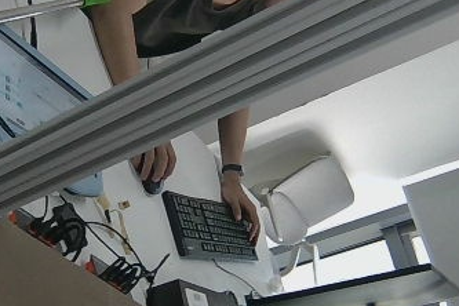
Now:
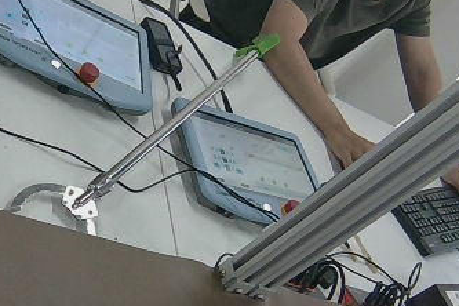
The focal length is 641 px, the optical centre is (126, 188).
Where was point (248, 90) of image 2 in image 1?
[63, 36]
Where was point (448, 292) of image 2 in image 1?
[187, 290]
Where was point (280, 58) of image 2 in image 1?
[107, 23]
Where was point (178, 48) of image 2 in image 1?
out of view
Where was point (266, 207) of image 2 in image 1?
hidden
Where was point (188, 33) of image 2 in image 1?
out of view
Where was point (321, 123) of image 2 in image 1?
hidden
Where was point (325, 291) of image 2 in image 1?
[68, 251]
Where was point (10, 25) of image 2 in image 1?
out of view
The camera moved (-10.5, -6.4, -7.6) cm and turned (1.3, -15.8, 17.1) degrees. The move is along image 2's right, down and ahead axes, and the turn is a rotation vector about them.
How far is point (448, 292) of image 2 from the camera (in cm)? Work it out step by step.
Same point in image 1: (187, 290)
Lens distortion: small
With the camera's turn undone = (187, 290) rotated by (-1.3, 15.8, -17.1) degrees = (406, 261)
Disparity in x = 406 - 448 = -42 px
Pixels from centre = 406 - 126 = 280 px
Depth = (focal length · move right - pixels from centre · move ahead) / disparity = (641 · (-10.5) - 280 · (-7.6)) / (-42) = (-6730.5 - (-2128)) / (-42) = -4602.5 / (-42) = 109.6 cm
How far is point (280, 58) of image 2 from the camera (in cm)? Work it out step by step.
Same point in image 1: (107, 23)
Lens distortion: small
With the camera's turn undone = (107, 23) rotated by (-1.3, 15.8, -17.1) degrees = (237, 22)
Disparity in x = 237 - 280 = -43 px
Pixels from centre = 237 - 126 = 111 px
Depth = (focal length · move right - pixels from centre · move ahead) / disparity = (641 · (-10.5) - 111 · (-7.6)) / (-43) = (-6730.5 - (-843.6)) / (-43) = -5886.9 / (-43) = 136.9 cm
